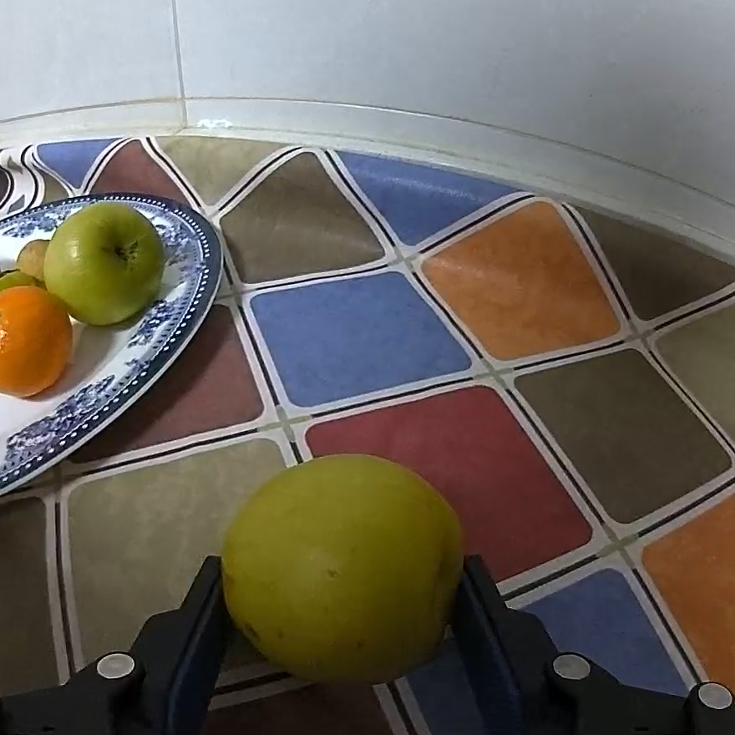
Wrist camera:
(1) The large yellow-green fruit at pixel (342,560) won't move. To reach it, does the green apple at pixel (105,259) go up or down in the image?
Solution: Down.
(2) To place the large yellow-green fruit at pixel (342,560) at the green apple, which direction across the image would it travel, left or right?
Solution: Left.
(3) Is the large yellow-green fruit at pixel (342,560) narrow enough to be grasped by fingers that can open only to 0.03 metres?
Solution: No.
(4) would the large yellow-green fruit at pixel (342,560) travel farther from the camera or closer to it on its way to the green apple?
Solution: Farther.
